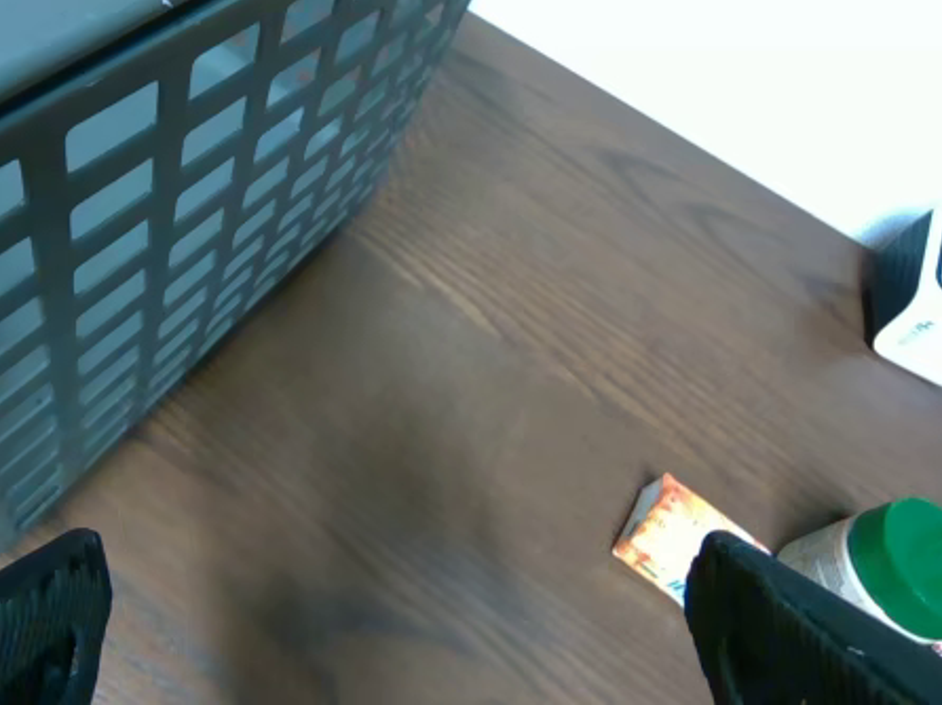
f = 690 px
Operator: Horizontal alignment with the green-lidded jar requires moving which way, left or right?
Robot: right
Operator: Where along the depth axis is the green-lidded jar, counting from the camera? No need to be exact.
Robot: about 328 millimeters
